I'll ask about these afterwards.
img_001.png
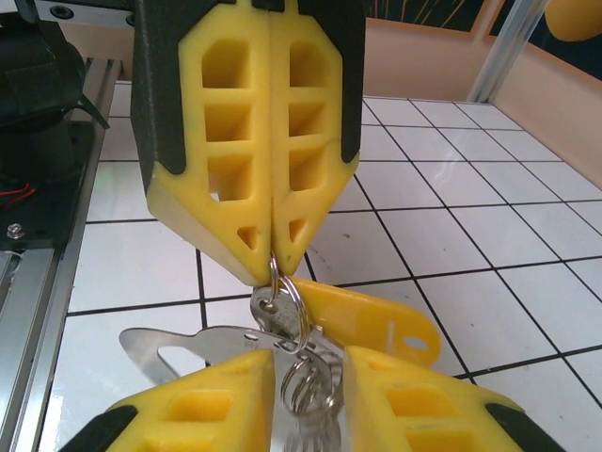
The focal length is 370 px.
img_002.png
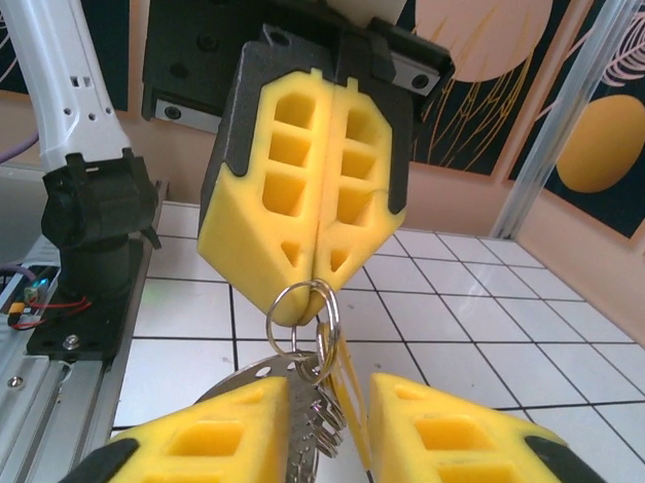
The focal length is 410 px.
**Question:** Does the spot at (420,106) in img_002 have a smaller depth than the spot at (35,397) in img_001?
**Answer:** yes

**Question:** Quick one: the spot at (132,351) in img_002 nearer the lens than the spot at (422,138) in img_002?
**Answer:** yes

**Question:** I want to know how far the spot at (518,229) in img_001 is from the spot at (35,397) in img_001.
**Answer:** 19.6 inches

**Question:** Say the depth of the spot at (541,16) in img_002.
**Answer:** 28.0 inches

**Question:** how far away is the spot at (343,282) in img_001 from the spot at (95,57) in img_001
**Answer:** 21.6 inches

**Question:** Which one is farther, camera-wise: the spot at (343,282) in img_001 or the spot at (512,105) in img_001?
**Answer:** the spot at (512,105) in img_001

